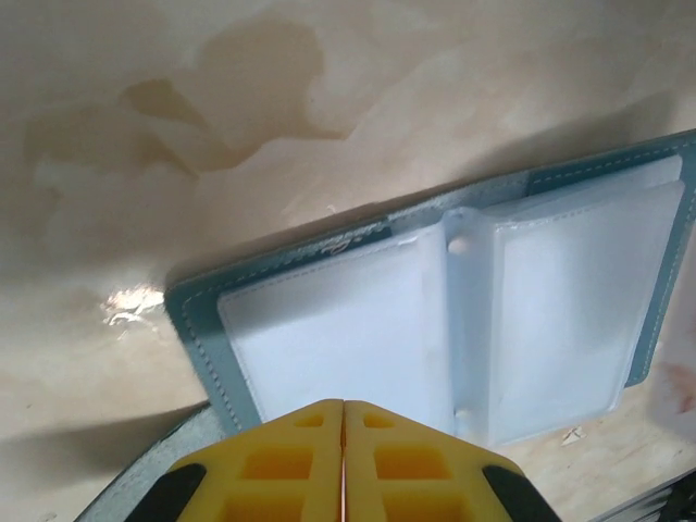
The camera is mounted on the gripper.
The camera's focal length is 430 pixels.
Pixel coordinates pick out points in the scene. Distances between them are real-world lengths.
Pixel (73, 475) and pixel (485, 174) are 14.1 cm apart.
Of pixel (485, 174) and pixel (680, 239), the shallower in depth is pixel (485, 174).
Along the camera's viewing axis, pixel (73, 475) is 11.7 cm out.
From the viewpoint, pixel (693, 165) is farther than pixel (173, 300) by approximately 2.3 cm.
